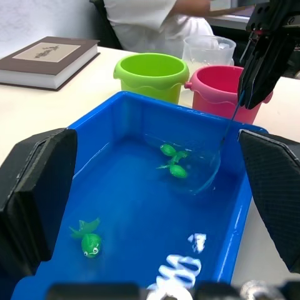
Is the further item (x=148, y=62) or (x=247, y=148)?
(x=148, y=62)

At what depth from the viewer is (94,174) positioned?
0.982ft

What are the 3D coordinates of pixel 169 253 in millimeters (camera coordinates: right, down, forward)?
(17, 91, 215)

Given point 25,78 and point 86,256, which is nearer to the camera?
point 86,256

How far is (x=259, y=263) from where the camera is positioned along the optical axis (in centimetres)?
20.1

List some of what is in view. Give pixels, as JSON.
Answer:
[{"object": "clear cup", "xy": [208, 50]}]

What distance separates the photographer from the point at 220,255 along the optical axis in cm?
13.6

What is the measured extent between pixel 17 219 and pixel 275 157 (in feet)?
0.239

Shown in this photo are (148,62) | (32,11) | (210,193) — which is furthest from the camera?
(32,11)

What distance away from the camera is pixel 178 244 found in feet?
0.729

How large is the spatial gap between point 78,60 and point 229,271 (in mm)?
590

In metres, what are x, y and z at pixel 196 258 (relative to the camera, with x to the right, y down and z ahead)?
(0.040, 0.092, 0.209)

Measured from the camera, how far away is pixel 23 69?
519 millimetres

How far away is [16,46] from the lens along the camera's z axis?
2.230 feet

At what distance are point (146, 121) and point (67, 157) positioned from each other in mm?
242

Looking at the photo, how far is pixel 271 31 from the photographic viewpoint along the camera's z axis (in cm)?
20.5

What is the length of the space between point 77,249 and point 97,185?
0.276 feet

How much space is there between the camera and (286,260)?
69 mm
